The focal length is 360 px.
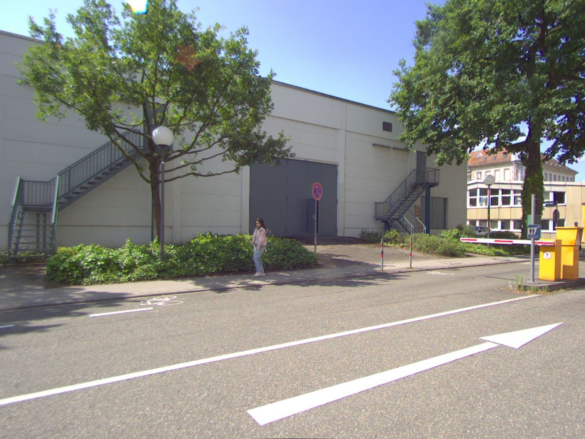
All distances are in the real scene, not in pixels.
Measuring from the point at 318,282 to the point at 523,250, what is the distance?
15.1 metres

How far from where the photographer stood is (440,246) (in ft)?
53.5

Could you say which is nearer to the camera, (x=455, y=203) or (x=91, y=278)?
(x=91, y=278)

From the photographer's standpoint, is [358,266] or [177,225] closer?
[358,266]

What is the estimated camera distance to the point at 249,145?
11.8 metres

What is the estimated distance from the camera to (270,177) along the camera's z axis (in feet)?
63.2

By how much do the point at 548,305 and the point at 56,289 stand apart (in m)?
9.87

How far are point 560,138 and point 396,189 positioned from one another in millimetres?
10334

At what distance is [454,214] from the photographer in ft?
90.6

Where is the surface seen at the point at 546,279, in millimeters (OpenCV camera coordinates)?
(6209, 1410, 8690)

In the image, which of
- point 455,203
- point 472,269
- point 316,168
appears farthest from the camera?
point 455,203

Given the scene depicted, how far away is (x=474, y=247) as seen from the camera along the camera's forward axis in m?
18.2

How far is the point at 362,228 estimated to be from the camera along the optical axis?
2262 centimetres

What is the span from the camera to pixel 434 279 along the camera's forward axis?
9.71 meters

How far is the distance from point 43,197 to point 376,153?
18.0 m

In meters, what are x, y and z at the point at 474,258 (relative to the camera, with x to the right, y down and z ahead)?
(7.67, 1.59, 15.04)

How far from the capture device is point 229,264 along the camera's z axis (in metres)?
10.6

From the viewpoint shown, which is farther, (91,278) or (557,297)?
(91,278)

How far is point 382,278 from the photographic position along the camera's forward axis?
9991 millimetres

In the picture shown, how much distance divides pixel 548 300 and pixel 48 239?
1367 cm

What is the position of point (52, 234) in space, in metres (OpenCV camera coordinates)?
(-9.19, 0.54, 13.97)

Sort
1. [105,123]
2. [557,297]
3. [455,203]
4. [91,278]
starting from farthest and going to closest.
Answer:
1. [455,203]
2. [105,123]
3. [91,278]
4. [557,297]

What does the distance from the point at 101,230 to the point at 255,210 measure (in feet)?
23.5
